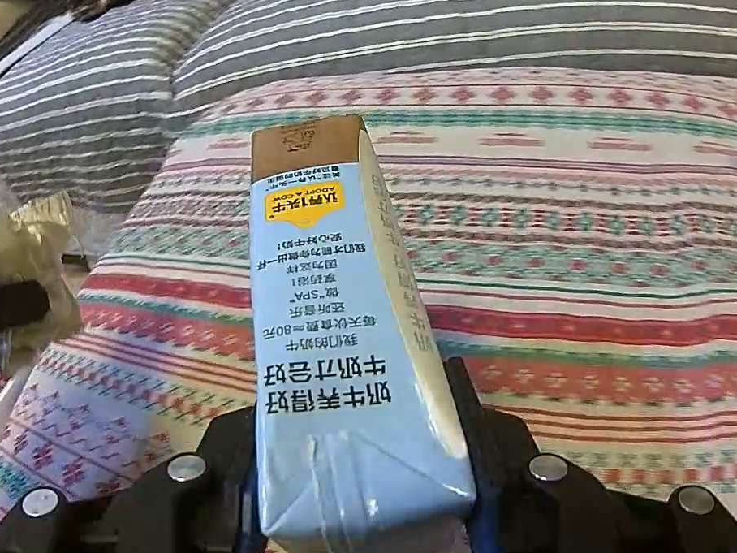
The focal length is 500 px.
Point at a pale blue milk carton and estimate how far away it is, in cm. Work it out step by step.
Position in the image: (346, 365)
Opposite edges: (254, 353), (433, 335)
Span in pixels = √((433 − 254)² + (353 − 335)²) = 180 px
Physical span ≈ 3.5 cm
Distance = focal length × physical span ÷ span in pixels = 500 × 3.5 ÷ 180 = 9.7 cm
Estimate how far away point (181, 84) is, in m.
0.470
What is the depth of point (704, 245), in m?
0.218
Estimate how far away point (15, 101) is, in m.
0.559
